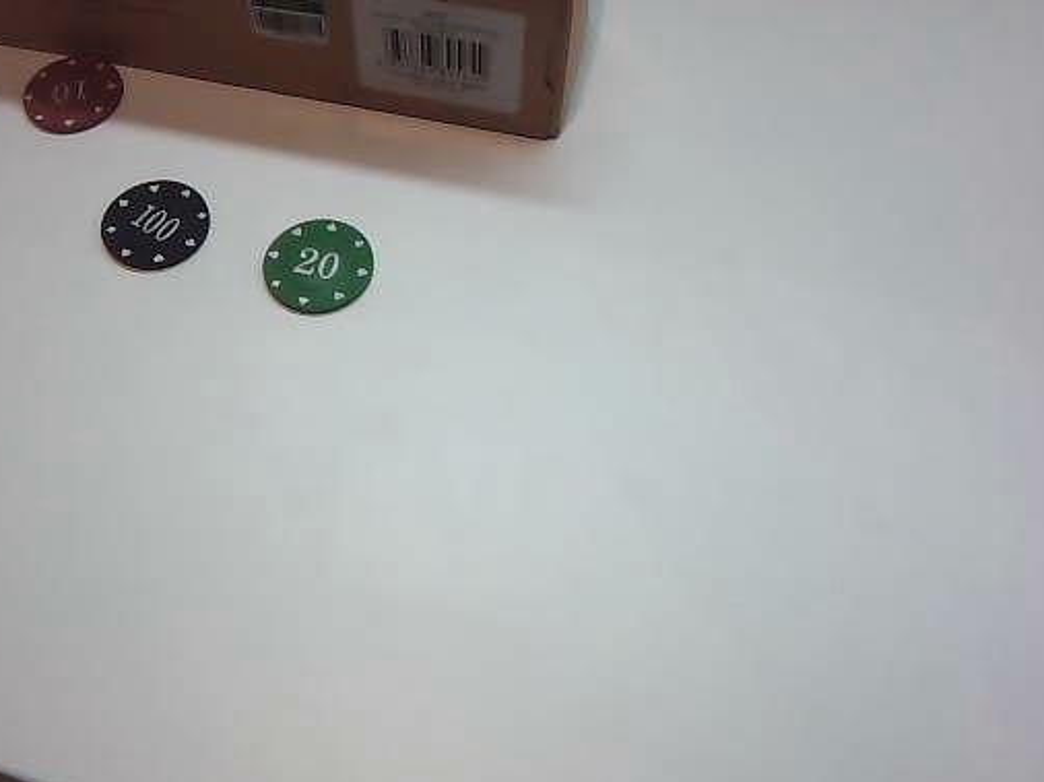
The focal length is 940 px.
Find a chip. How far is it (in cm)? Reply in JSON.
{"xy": [75, 93], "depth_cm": 36.7}
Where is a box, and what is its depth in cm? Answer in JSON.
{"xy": [232, 40], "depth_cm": 34.5}
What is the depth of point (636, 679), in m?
0.261
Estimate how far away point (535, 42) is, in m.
0.310
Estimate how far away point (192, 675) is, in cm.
26.9
